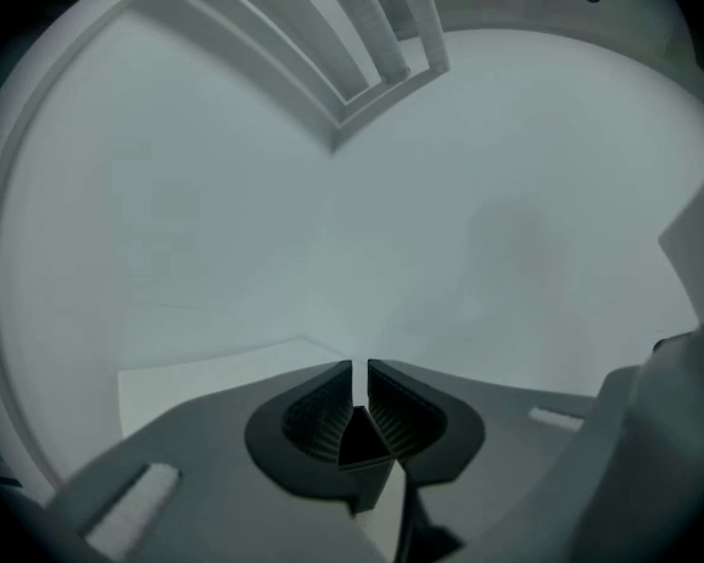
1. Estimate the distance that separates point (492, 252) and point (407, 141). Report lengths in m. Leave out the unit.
0.505
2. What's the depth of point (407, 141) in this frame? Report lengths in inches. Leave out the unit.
22.2
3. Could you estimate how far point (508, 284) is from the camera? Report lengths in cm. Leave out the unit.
38.9
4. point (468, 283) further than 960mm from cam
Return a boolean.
false
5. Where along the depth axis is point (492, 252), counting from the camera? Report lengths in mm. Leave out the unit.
414
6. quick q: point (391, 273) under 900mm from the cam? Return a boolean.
true
